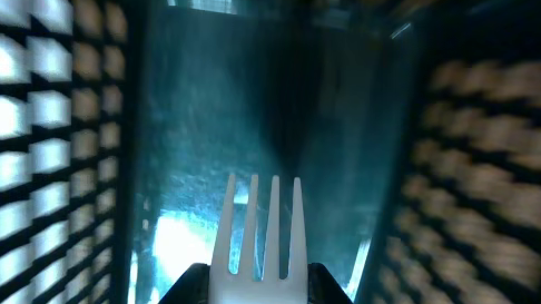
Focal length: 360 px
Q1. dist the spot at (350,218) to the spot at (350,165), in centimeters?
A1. Approx. 2.2 centimetres.

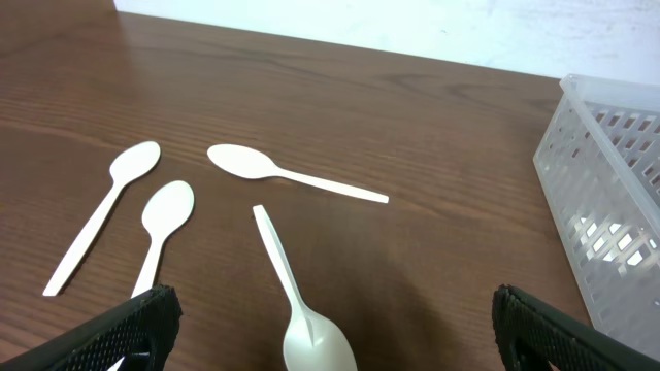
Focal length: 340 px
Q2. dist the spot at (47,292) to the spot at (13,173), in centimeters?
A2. Approx. 14.7 centimetres.

